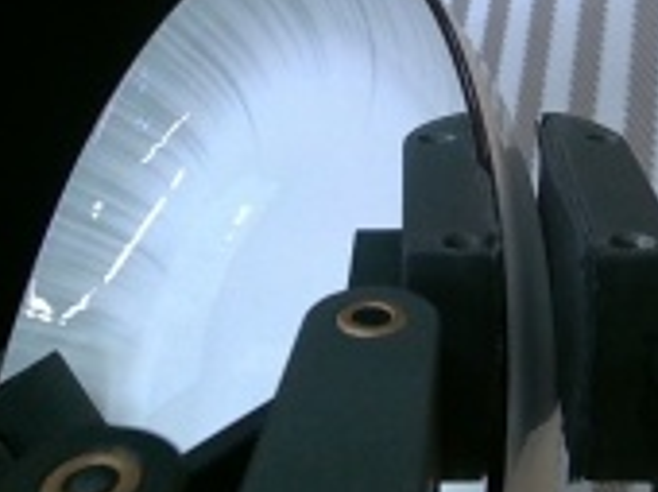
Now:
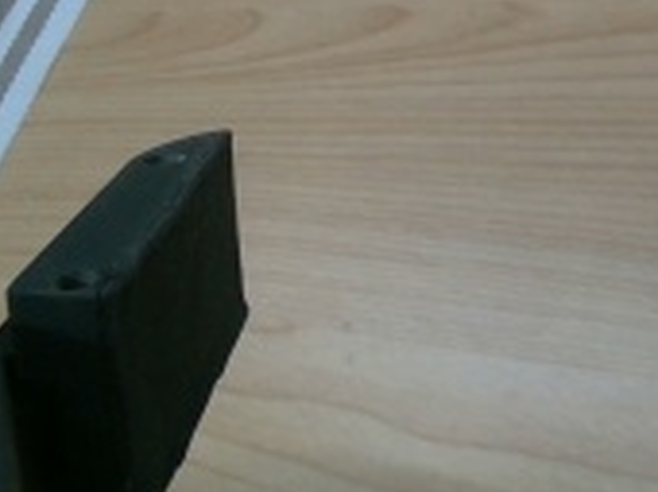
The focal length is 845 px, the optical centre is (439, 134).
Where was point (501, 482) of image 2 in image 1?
out of view
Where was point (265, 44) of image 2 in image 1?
out of view
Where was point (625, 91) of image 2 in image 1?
out of view
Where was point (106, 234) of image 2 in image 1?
on the gripper
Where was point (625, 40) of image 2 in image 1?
out of view
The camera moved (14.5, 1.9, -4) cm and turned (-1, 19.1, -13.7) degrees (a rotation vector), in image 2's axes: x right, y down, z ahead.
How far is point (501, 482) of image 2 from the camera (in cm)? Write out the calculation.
In image 1: out of view, so can't triangulate
Estimated depth ≈ 16.4 cm
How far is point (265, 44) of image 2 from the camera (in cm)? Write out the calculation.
In image 1: out of view, so can't triangulate
Estimated depth ≈ 25.4 cm
